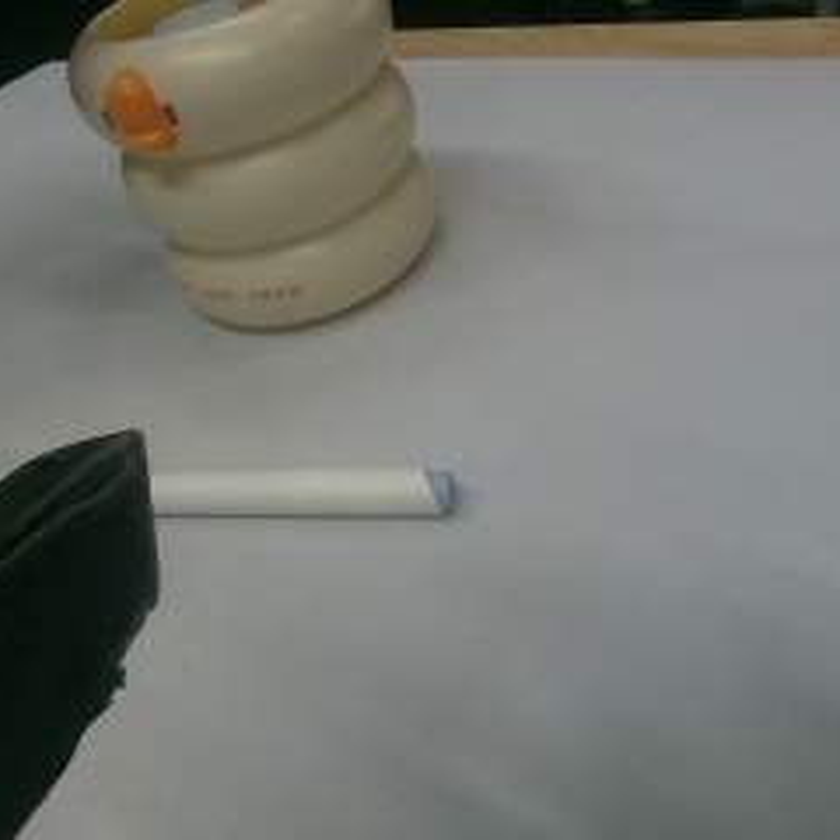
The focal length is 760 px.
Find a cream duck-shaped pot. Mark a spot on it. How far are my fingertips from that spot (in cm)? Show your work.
Where the fingertips would meet: pixel (506, 477), depth ≈ 11.2 cm
Cream duck-shaped pot: pixel (250, 106), depth ≈ 20.9 cm
Ahead = object depth - fingertip depth = 20.9 - 11.2 = 9.7 cm
Right of the fingertips ≈ -6.3 cm
Down from the fingertips ≈ -9.5 cm
Total distance = sqrt(ahead^2 + right^2 + down^2) = sqrt(9.7^2 + (-6.3)^2 + (-9.5)^2) = 15.0 cm
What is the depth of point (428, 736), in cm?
15.8
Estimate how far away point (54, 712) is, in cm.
6.5
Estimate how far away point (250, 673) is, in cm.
17.8
